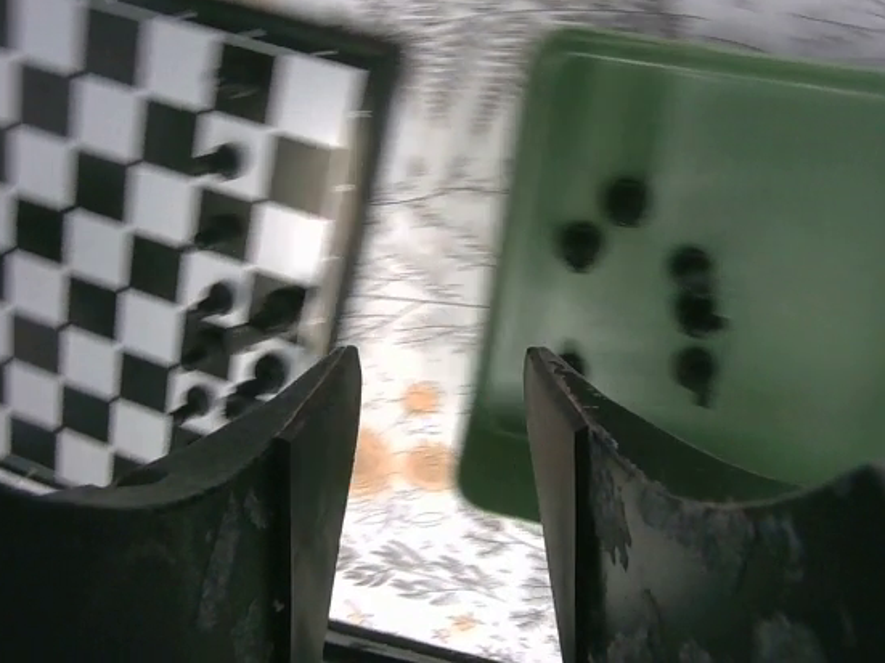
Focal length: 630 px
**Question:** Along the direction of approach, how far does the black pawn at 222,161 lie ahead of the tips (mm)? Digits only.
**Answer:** 135

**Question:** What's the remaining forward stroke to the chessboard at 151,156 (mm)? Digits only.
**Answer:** 145

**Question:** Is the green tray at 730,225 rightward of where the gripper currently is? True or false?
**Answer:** True.

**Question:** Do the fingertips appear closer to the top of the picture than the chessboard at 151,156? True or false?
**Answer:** False.

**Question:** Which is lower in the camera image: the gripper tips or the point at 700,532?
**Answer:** The point at 700,532.

